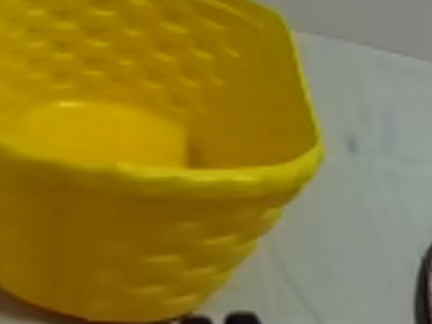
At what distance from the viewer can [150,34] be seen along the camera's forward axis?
0.484m

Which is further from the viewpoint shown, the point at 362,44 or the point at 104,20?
the point at 362,44

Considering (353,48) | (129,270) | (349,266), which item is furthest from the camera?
(353,48)

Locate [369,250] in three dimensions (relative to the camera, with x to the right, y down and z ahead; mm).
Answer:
(104, 60, 453)

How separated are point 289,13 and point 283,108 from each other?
0.338 meters

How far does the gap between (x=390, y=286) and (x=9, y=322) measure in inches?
9.41

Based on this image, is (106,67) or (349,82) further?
(349,82)

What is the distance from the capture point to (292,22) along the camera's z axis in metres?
0.708

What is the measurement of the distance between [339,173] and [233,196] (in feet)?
0.802

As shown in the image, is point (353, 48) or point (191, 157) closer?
point (191, 157)

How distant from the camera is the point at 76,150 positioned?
18.15 inches

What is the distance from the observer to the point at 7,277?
1.083 feet

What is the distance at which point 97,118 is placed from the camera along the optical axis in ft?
1.617

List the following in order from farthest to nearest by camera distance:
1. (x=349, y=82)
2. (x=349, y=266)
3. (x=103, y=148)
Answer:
(x=349, y=82) → (x=103, y=148) → (x=349, y=266)

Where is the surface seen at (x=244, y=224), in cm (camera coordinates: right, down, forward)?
(1.3, 2.8, 31.0)

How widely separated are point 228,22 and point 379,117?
0.665 ft

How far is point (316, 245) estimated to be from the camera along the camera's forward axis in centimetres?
44.4

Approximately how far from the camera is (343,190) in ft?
1.643

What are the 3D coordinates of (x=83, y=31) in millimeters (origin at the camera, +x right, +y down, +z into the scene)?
(-94, -94, 475)

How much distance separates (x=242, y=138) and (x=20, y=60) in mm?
161

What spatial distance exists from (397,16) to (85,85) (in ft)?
1.233

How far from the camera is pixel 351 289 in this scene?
1.369 ft

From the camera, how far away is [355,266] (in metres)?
0.435
